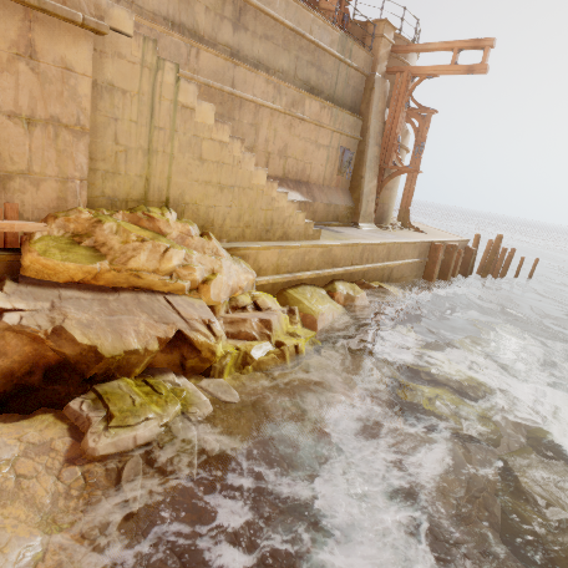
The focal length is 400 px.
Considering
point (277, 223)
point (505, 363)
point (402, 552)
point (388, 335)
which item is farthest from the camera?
point (388, 335)

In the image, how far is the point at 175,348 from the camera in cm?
521

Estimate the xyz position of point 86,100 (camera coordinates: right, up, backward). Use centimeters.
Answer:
(-239, 224, -490)

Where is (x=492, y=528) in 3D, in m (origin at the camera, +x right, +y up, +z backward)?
(2.27, -2.65, -4.29)

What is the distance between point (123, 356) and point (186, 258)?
6.28 feet

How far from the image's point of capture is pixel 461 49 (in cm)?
1283

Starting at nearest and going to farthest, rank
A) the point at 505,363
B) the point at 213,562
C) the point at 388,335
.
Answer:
1. the point at 213,562
2. the point at 505,363
3. the point at 388,335

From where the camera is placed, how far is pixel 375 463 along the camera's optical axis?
489cm

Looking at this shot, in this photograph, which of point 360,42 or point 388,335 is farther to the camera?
point 360,42

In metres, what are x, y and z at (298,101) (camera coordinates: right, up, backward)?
(0.43, 5.24, -11.31)

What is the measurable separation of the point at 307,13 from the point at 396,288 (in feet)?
28.3

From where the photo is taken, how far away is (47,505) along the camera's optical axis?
3.39 metres

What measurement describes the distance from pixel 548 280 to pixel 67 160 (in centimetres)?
2974

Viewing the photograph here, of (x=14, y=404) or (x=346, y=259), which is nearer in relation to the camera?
(x=14, y=404)

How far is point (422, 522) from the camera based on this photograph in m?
4.20

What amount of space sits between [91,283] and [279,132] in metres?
7.64

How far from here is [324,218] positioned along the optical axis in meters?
13.2

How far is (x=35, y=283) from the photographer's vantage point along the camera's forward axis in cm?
476

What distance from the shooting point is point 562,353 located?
1209cm

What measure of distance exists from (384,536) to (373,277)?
27.7ft

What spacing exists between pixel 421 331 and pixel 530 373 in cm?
313

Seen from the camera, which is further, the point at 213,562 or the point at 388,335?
the point at 388,335

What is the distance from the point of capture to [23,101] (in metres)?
4.45
